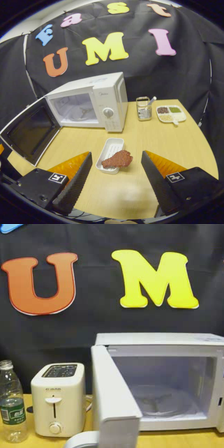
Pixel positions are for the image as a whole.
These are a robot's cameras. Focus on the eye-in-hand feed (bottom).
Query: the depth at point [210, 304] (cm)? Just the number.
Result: 93.6
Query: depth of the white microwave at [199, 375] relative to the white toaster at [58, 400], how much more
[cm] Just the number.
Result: 12.0
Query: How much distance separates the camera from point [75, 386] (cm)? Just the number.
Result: 46.6
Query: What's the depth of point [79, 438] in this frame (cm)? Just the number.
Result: 17.0
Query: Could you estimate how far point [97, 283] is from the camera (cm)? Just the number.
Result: 87.1
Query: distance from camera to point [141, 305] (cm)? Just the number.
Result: 89.6
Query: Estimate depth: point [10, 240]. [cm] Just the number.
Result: 81.8
